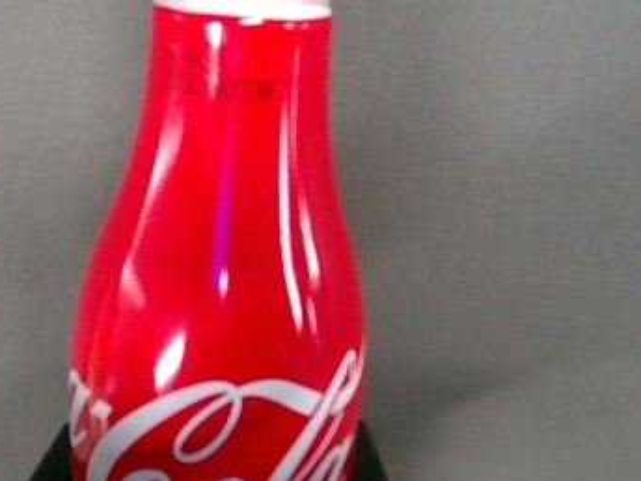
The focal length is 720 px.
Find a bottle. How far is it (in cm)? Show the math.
Pixel: (218, 340)
Endpoints: (94, 252), (351, 252)
Span in the image = 351 − 94 = 257 px
Real span ≈ 3.9 cm
Depth = focal length × real span / span in the image = 720 × 3.9 / 257 = 10.9 cm
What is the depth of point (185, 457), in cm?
10.5
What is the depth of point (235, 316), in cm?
10.1
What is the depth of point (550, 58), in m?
0.146
